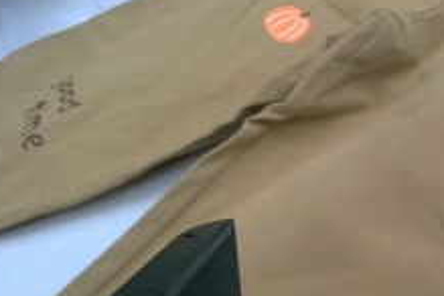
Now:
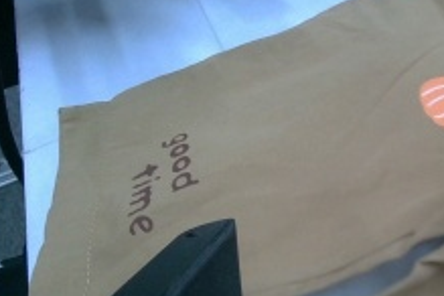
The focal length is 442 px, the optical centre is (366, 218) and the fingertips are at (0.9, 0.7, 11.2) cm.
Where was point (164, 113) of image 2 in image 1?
[52, 64]
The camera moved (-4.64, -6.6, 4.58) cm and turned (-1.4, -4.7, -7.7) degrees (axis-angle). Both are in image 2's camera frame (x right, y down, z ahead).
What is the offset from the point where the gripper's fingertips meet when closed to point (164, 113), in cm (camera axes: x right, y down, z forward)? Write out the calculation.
Match in image 1: (52, 64)
Lens distortion: small
With the camera's turn undone = (52, 64) rotated by (1.4, 4.7, 7.7) degrees = (124, 23)
Disparity in y = 23 - 113 = -90 px
Pixels from centre = 23 - 218 = -195 px
Depth = (focal length · move down - pixels from centre · move ahead) / disparity = (442 · (-6.6) - (-195) · 4.58) / (-90) = (-2917.2 - (-893.1)) / (-90) = -2024.1 / (-90) = 22.5 cm
Right of the camera = (x - centre x) · depth / focal length = (164 - 366) · 22.5 / 442 = -10.3 cm
Down from the camera = (y - centre y) · depth / focal length = (113 - 218) · 22.5 / 442 = -5.3 cm
From the fingertips = (right, down, depth) - fingertips = (-10.3, -5.3, 22.5) - (0.9, 0.7, 11.2) = (-11.2, -6.0, 11.3) cm
Between the fingers? no
